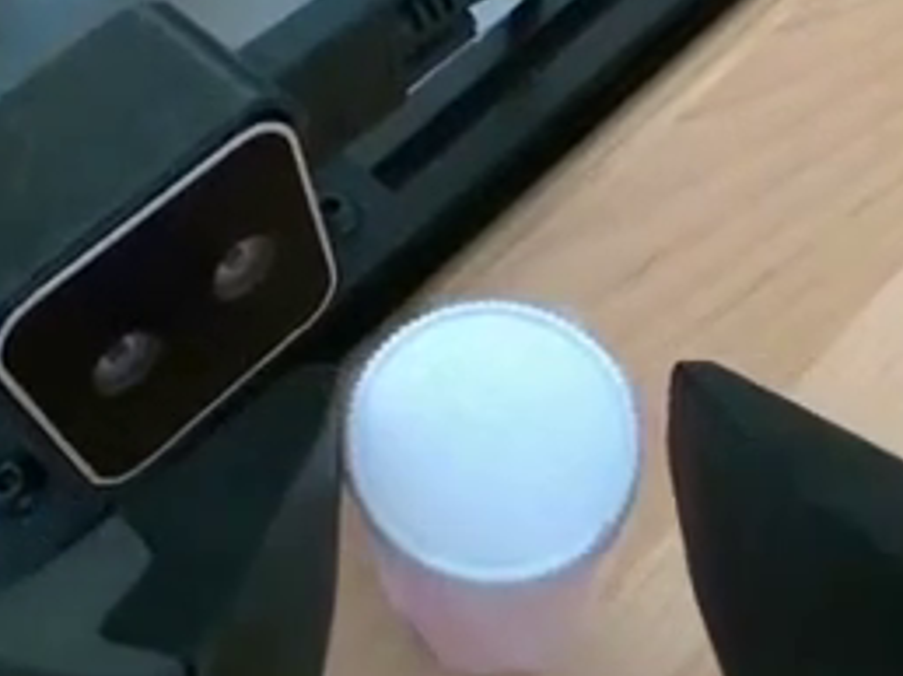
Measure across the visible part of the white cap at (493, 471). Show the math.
Physical size ≈ 2.5 cm
Edge pixels: (493, 302), (493, 579)
Size in the image = 579 - 302 = 277 px
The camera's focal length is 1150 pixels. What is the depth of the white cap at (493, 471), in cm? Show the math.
Distance = focal length · physical size / size in the image = 1150 · 2.5 / 277 = 10.4 cm
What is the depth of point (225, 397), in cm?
15.5
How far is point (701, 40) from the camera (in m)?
0.203
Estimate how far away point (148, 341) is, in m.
0.137
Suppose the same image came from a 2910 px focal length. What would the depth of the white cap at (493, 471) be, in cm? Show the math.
Distance = focal length · physical size / size in the image = 2910 · 2.5 / 277 = 26.3 cm
